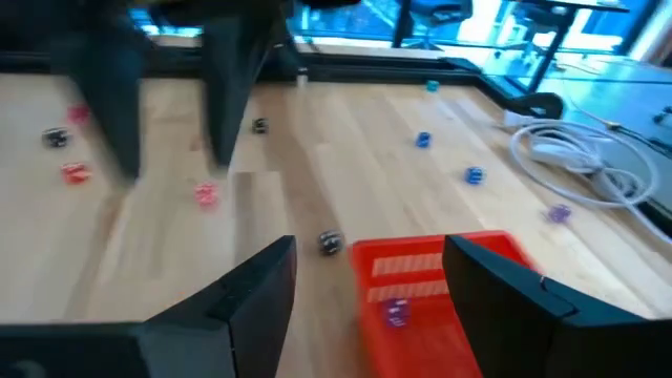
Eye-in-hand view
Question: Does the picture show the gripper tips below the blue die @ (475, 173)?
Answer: Yes.

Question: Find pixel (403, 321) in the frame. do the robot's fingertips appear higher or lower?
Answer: In the frame, the robot's fingertips appear higher than pixel (403, 321).

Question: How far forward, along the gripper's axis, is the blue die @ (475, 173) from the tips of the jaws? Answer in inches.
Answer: Close to 9.9 inches.

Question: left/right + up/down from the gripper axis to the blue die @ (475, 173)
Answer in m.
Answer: Move 0.131 metres to the right and 0.057 metres down.

